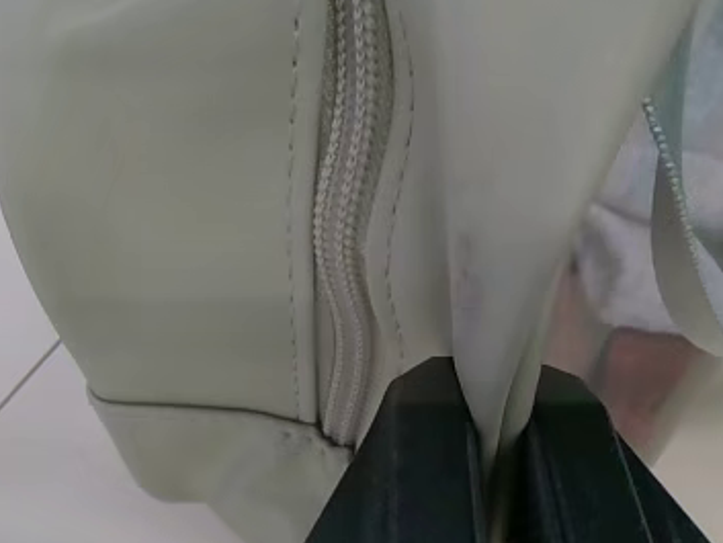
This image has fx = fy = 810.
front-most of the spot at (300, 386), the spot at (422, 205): The spot at (422, 205)
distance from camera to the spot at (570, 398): 0.07 metres
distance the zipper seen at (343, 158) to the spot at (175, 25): 0.03 metres
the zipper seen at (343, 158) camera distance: 0.10 metres
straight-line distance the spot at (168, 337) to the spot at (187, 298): 0.01 metres
